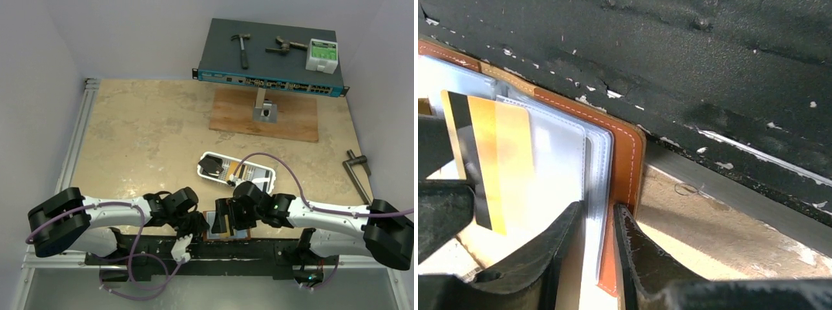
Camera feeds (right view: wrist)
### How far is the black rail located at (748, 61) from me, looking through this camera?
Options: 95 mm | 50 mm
95 mm

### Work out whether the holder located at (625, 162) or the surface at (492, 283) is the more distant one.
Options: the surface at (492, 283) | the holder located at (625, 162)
the holder located at (625, 162)

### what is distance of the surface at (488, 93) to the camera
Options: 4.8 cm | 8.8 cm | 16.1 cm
16.1 cm

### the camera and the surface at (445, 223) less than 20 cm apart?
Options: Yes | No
Yes

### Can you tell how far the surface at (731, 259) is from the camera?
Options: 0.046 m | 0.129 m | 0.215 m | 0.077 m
0.129 m

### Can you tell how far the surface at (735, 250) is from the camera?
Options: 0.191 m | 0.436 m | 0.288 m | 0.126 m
0.126 m

